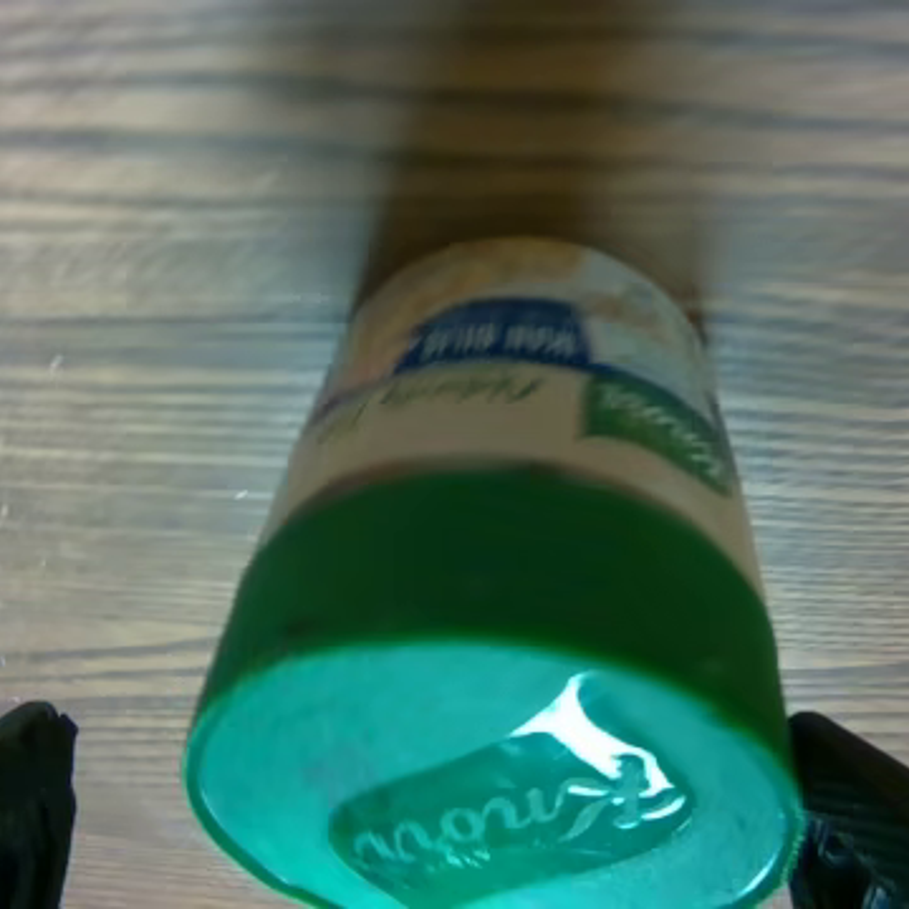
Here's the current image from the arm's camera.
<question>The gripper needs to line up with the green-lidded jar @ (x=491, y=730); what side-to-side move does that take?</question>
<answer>right 0.5 centimeters</answer>
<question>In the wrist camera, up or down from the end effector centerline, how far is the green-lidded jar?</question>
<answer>up 1.4 centimeters</answer>
